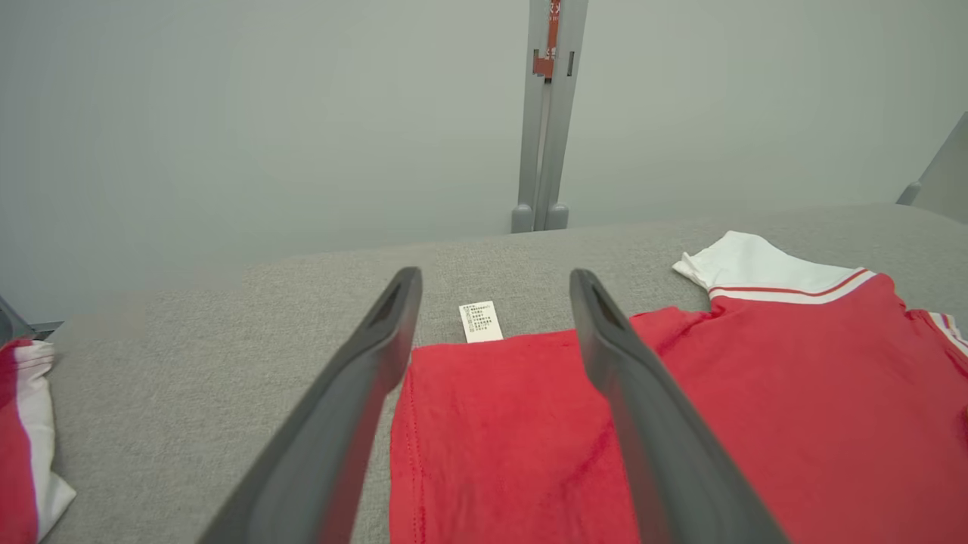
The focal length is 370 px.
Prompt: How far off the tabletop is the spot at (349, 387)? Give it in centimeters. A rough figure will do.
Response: 15 cm

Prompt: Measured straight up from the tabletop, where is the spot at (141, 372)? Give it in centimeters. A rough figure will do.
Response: 0 cm

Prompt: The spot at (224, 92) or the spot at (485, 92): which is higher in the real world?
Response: the spot at (224, 92)

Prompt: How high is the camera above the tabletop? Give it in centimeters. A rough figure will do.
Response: 21 cm

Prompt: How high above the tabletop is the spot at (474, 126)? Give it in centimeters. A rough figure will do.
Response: 3 cm

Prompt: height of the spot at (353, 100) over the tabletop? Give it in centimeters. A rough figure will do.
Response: 8 cm

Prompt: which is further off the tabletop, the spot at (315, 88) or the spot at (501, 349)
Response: the spot at (315, 88)

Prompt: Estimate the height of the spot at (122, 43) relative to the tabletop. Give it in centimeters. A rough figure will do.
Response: 18 cm

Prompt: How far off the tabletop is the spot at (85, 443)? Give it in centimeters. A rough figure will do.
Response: 0 cm

